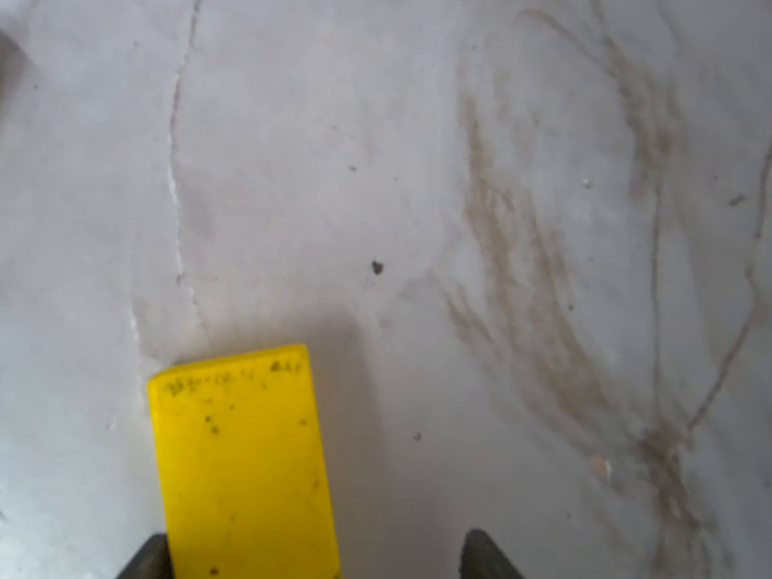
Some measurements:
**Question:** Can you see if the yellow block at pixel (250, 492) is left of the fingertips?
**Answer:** yes

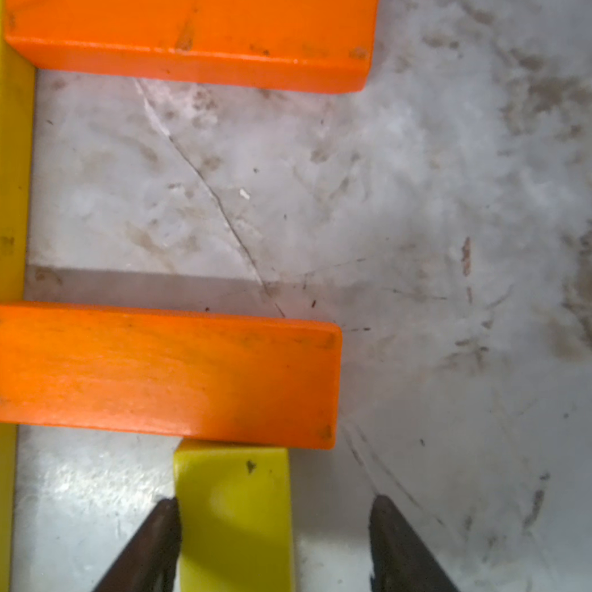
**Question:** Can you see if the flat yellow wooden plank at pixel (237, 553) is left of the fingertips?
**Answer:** yes

